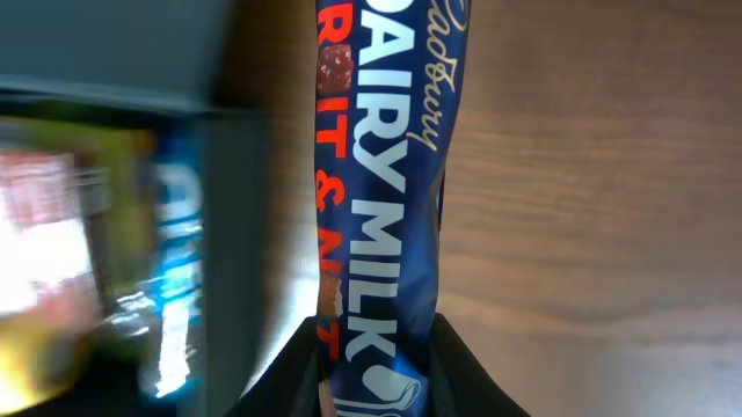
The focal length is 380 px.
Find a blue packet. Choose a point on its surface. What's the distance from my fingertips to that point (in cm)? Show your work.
Where the fingertips would meet: pixel (366, 344), depth ≈ 9.5 cm
Blue packet: pixel (392, 41), depth ≈ 6.9 cm
Forward = object depth − fingertip depth = 6.9 − 9.5 = -2.6 cm
Right of the fingertips ≈ 0.5 cm
Down from the fingertips ≈ -6.5 cm
Straight-line distance = √(forward² + right² + down²) = √((-2.6)² + 0.5² + (-6.5)²) = 7.0 cm
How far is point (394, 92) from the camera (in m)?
0.069
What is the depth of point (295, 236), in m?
0.244
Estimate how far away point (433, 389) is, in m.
0.079
